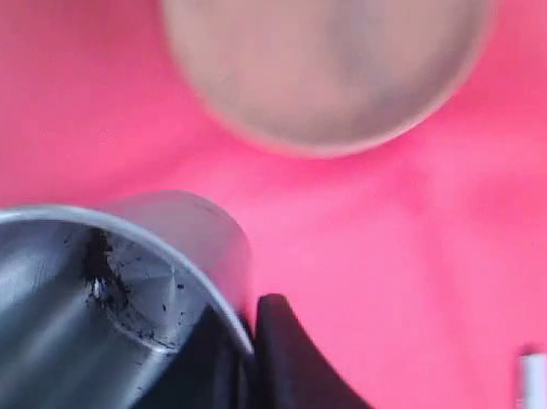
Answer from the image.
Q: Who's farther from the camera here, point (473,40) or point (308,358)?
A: point (473,40)
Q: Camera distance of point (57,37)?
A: 25.2 cm
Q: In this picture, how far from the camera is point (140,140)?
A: 25.1 cm
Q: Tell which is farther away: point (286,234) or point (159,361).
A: point (286,234)
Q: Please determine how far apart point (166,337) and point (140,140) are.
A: 11.8 cm
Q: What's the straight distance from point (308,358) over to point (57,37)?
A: 22.2 cm
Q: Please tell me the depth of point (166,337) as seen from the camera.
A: 16.1 cm
